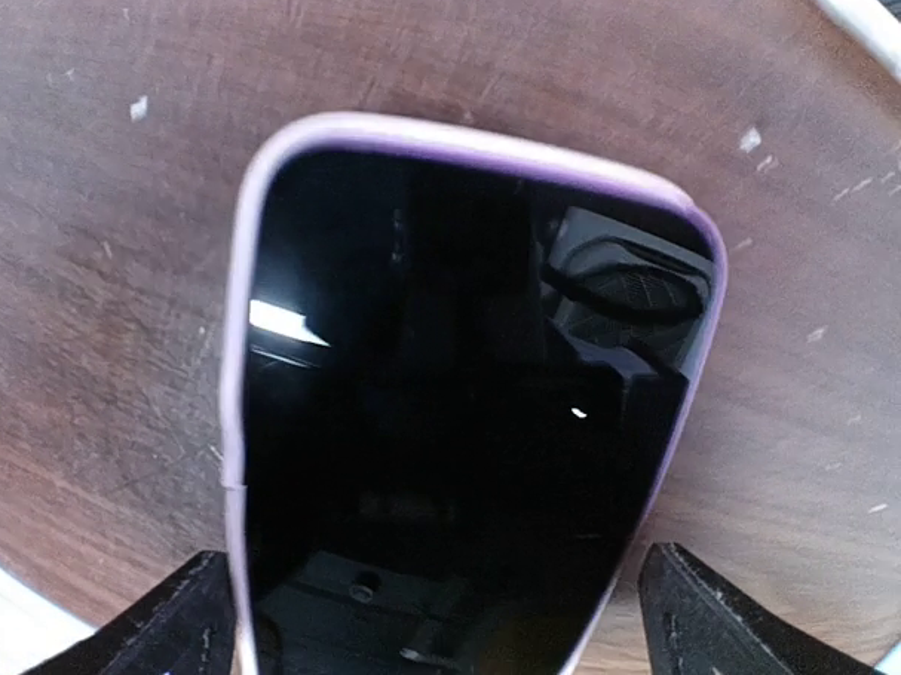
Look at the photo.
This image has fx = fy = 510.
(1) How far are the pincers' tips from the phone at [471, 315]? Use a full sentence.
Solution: The separation between the fingertips and the phone at [471, 315] measures 6 centimetres.
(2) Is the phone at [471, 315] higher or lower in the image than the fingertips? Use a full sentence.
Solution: The phone at [471, 315] is higher in the image.
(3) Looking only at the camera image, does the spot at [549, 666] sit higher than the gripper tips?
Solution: No.
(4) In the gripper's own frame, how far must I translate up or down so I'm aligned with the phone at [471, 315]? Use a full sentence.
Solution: In the end effector's frame, the vertical correction needed to align with the phone at [471, 315] is 5 centimetres up.
